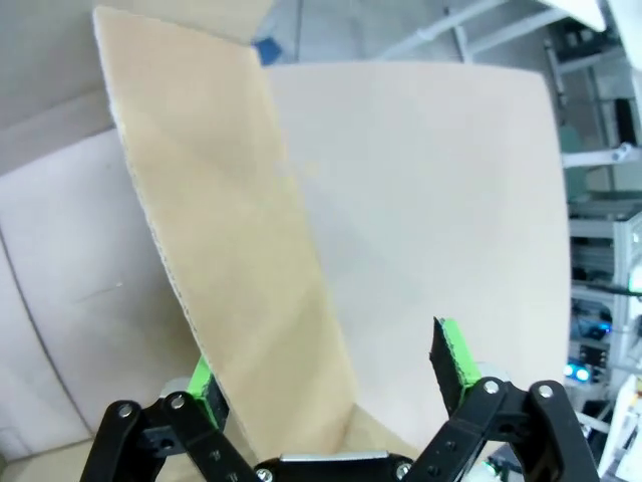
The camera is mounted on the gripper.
Straight-line distance, the surface at (414, 339) to the surface at (442, 180)?
18.2 centimeters

how far is it the surface at (127, 254) to the surface at (362, 386)
26.4 centimeters

Camera-to-surface at (414, 339) range?
39.3 centimeters

Find the distance between the surface at (544, 467) and the camera.
7.2 centimeters

Along the viewing direction, how far away is the surface at (336, 275)?
34.7 centimeters

For my depth test, please say which of the surface at (127, 254) and the surface at (452, 32) is the farther object.
the surface at (452, 32)

I want to know how far the surface at (442, 180) is from the camera.
39.2 centimeters

